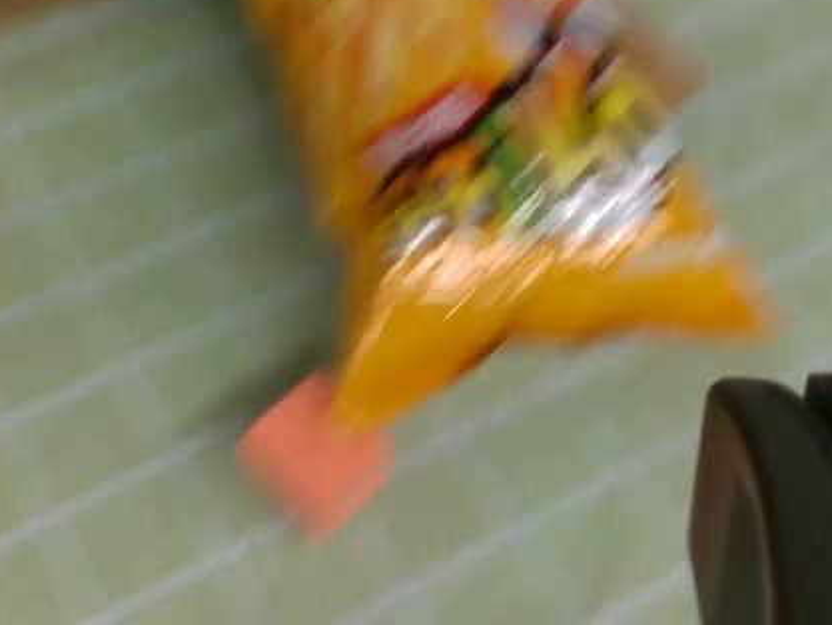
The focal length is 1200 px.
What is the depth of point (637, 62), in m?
0.465
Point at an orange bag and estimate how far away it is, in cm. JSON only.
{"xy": [491, 124], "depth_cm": 41.6}
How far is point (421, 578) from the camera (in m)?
0.419
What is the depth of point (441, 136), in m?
0.413
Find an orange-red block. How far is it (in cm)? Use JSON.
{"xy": [310, 454], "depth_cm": 40.8}
